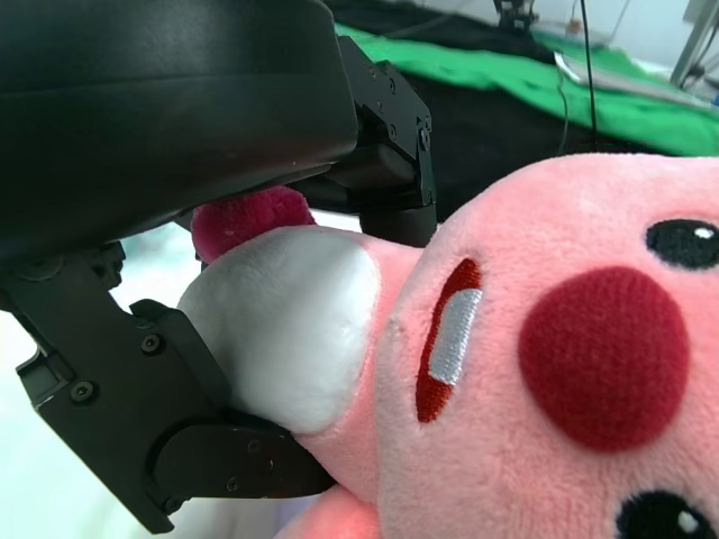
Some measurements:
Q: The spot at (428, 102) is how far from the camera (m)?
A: ~0.676 meters
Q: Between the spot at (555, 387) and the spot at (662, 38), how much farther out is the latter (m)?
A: ~1.475 meters
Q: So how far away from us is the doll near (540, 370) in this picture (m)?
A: ~0.066 meters
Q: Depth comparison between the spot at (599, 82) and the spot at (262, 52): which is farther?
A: The spot at (599, 82)
